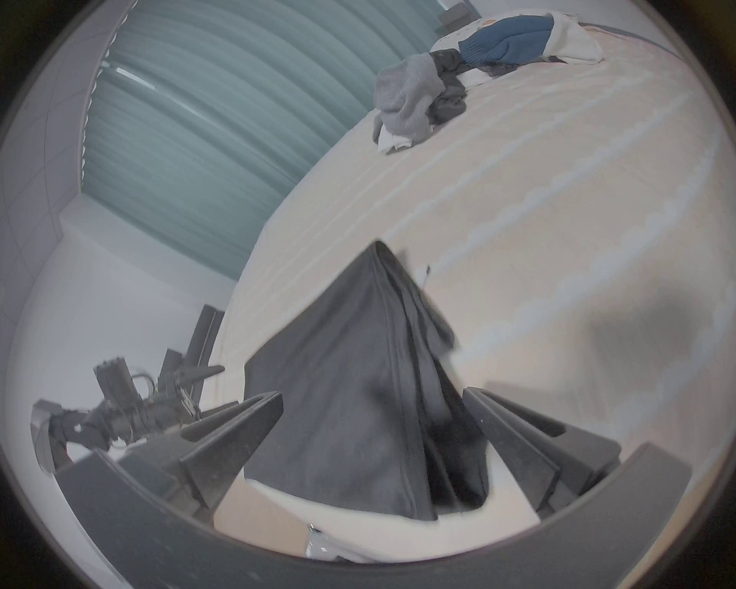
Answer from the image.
(1) Tell me how far into the scene the spot at pixel <379, 168> sits, measured from the camera.
Solution: 33.2cm from the camera.
(2) How far is the spot at pixel <225, 387> from where the picture was taken?
Solution: Roughly 43.8cm from the viewpoint.
(3) Measure the spot at pixel <379, 168> to the spot at pixel <255, 201>, straight line.
Solution: 166.7cm
(4) In this picture, how far from the camera is the spot at pixel <255, 201>?
Solution: Roughly 151.4cm.
(5) Which of the spot at pixel <284, 170> and the spot at pixel <244, 292> is the camera farther from?
Solution: Looks like the spot at pixel <284, 170>.
(6) What's the distance to the spot at pixel <498, 271> from the camera position?
Solution: Somewhere near 12.1cm.
(7) distance from camera to the spot at pixel <434, 398>?
Solution: Somewhere near 10.6cm.
